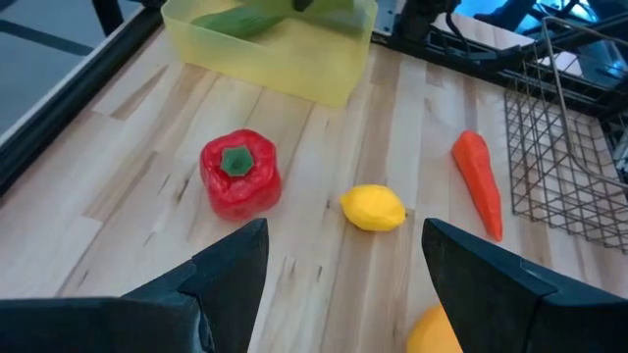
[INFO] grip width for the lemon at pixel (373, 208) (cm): 6.6
